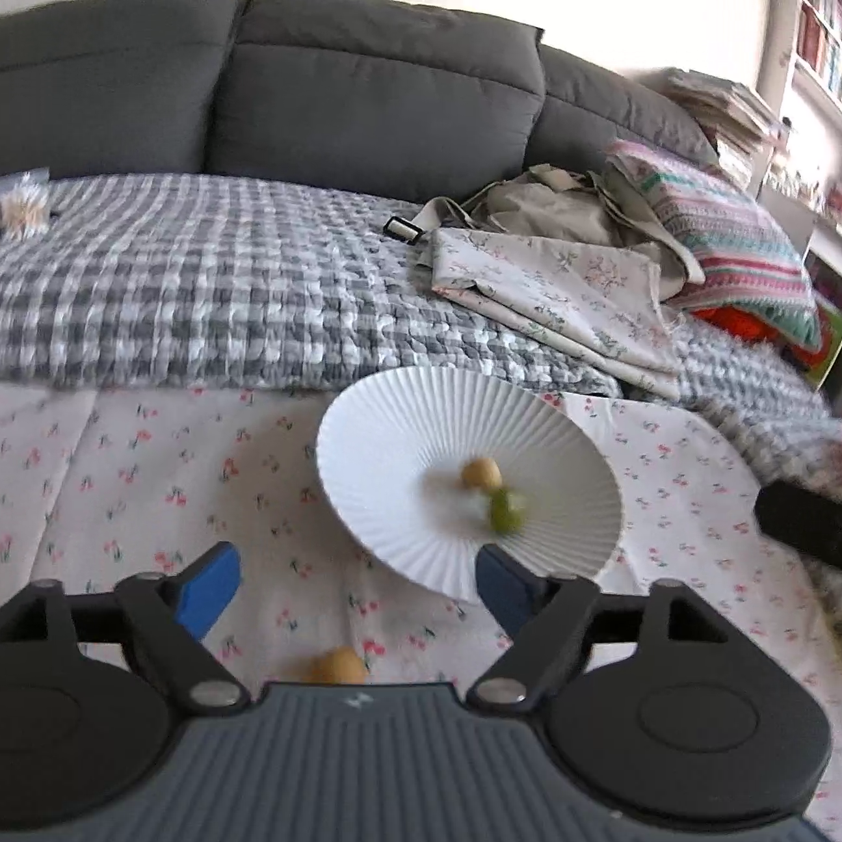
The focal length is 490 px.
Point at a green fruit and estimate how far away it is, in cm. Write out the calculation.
Pixel: (506, 512)
Edge pixels: (506, 488), (506, 534)
Apparent size = 534 - 488 = 46 px
Physical size ~ 3.1 cm
Distance from the camera = focal length * physical size / apparent size = 490 * 3.1 / 46 = 33.0 cm
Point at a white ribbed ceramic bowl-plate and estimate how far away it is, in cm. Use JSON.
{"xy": [398, 435], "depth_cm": 35.2}
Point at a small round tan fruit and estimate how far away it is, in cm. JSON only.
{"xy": [481, 473], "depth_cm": 32.9}
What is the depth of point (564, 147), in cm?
76.7
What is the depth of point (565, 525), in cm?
30.7
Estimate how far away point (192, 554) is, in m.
0.274
